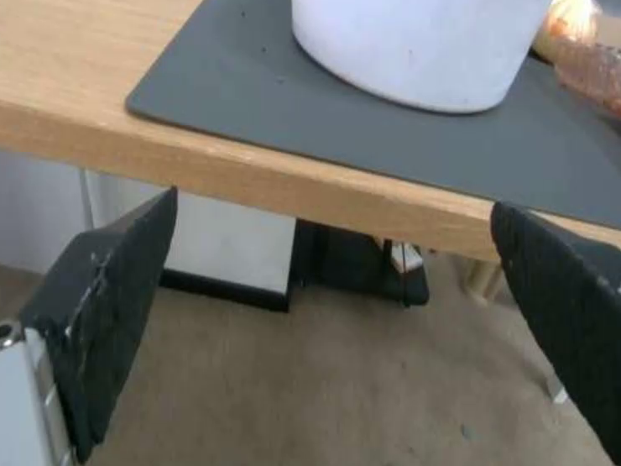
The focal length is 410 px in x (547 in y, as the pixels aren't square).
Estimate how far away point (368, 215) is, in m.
0.25
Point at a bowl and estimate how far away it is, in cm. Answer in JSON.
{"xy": [419, 19], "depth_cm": 27.2}
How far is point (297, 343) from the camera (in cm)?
114.7
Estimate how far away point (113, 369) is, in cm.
9.1
